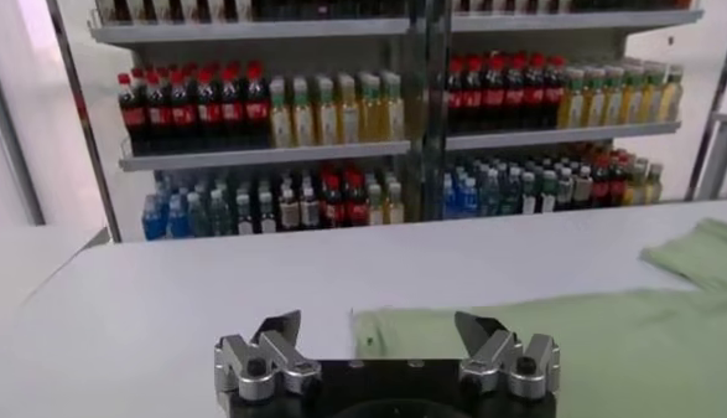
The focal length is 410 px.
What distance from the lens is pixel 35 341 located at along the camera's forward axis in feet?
1.106

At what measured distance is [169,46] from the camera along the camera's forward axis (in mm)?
1348

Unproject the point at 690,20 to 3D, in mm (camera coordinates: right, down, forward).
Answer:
(1069, -614, 1356)

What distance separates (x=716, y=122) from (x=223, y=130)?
155.1 cm

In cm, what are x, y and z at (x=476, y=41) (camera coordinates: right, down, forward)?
(41.0, -60.7, 149.9)

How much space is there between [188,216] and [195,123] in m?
0.285

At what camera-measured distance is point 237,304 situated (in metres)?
0.388

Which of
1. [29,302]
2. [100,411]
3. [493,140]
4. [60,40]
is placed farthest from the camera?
[493,140]

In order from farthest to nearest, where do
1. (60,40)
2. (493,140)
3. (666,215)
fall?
(493,140)
(60,40)
(666,215)

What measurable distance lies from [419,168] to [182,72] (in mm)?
770

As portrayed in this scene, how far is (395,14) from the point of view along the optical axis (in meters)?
1.236

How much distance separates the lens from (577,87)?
4.481ft

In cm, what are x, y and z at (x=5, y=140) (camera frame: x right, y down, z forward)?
(-143.7, -27.3, 160.1)

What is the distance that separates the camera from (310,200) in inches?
51.99

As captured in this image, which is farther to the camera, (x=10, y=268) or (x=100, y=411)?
(x=10, y=268)

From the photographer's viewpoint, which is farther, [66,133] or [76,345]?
[66,133]

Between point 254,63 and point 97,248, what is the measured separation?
3.156 feet

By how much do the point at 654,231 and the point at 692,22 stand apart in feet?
4.171

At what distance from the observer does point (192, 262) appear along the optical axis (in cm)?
46.2

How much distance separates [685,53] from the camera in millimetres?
1458

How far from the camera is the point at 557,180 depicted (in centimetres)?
145.3

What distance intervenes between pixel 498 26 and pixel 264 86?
730 mm

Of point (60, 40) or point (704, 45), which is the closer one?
point (60, 40)
